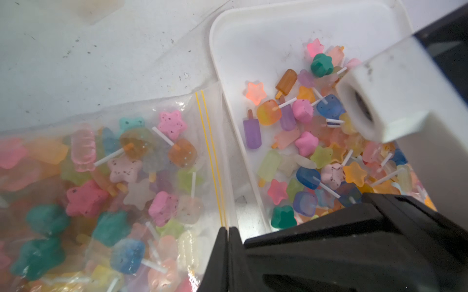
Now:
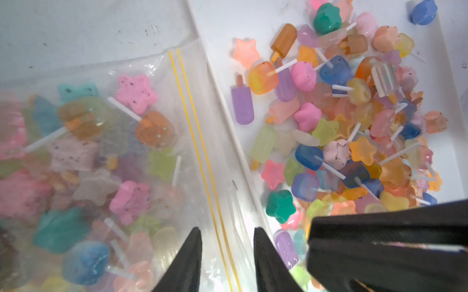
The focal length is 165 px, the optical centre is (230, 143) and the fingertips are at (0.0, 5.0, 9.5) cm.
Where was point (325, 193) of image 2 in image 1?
[323, 210]
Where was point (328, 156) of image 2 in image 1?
[324, 177]
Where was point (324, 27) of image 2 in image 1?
[319, 71]
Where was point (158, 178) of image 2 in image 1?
[183, 191]
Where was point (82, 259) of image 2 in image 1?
[125, 252]
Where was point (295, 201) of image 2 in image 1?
[296, 216]
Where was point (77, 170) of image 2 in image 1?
[127, 181]
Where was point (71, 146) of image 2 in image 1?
[124, 163]
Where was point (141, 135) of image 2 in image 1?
[172, 157]
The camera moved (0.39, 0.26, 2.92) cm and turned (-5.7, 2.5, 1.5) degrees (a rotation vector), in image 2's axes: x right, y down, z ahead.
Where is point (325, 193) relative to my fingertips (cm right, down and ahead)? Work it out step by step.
Match in image 1: (323, 210)
Lens distortion: small
Corrected for the turn = (323, 210) rotated by (5.7, -2.5, -1.5) degrees = (312, 188)
Shift in x = 312 - 325 = -13 px
Pixels from centre = 312 - 230 = 82 px
Depth = (focal length · move right - pixels from centre · move ahead) / shift = (165 · 0.39 - 82 · 2.92) / (-13) = (64.35 - 239.44) / (-13) = -175.09 / (-13) = 13.5 cm
Right of the camera ≈ 7.8 cm
Down from the camera ≈ 3.8 cm
Offset = (right, down, depth) - fingertips = (7.8, 3.8, 13.5) - (0.0, 5.0, 9.5) = (7.8, -1.2, 4.0) cm
If I closed now, would that point be between the fingertips? no
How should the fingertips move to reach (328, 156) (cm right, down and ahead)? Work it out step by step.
Match in image 1: (324, 177)
Lens distortion: small
Corrected for the turn = (324, 177) rotated by (5.7, -2.5, -1.5) degrees = (314, 157)
Shift in x = 314 - 328 = -14 px
Pixels from centre = 314 - 230 = 84 px
Depth = (focal length · move right - pixels from centre · move ahead) / shift = (165 · 0.39 - 84 · 2.92) / (-14) = (64.35 - 245.28) / (-14) = -180.93 / (-14) = 12.9 cm
Right of the camera = (x - centre x) · depth / focal length = (328 - 230) · 12.9 / 165 = 7.7 cm
Down from the camera = (y - centre y) · depth / focal length = (156 - 143) · 12.9 / 165 = 1.0 cm
Offset = (right, down, depth) - fingertips = (7.7, 1.0, 12.9) - (0.0, 5.0, 9.5) = (7.7, -4.0, 3.4) cm
If I closed now, would that point be between the fingertips? no
